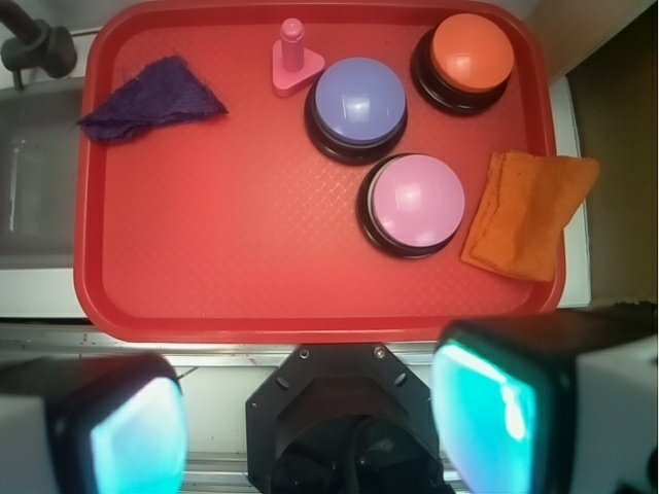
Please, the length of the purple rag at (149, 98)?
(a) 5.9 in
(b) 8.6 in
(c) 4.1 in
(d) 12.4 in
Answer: c
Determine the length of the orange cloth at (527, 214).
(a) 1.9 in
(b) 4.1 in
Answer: b
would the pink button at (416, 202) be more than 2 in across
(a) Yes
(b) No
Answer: a
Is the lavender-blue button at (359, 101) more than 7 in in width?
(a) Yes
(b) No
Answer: b
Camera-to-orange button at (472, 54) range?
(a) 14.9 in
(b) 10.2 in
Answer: b
